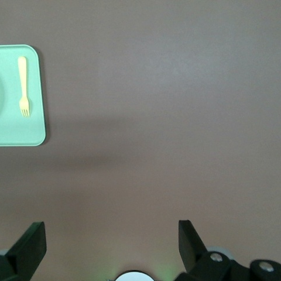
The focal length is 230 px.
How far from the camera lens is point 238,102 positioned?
601mm

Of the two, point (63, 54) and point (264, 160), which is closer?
point (63, 54)

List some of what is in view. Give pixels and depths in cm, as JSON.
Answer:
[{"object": "tray", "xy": [9, 134], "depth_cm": 61.0}, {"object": "fork", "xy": [24, 85], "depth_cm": 57.7}]

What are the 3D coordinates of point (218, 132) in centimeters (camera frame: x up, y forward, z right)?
(2.1, 61.7, 20.8)

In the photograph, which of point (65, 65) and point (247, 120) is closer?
point (65, 65)

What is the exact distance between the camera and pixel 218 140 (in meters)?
0.622

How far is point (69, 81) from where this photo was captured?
1.913ft

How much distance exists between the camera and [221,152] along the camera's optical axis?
62.9 centimetres

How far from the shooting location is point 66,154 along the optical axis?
62.6 cm

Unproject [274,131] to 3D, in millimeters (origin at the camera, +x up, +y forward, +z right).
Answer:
(24, 618, 355)

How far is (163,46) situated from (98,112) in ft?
0.772

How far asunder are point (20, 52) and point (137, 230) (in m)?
0.593

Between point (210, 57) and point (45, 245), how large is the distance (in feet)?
1.853

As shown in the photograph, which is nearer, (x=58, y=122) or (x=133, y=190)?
(x=58, y=122)

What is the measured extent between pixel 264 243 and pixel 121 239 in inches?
16.91

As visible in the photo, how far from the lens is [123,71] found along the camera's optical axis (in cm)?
58.0

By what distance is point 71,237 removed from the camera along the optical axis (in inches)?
26.88

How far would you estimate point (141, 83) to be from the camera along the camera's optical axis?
58.7 cm
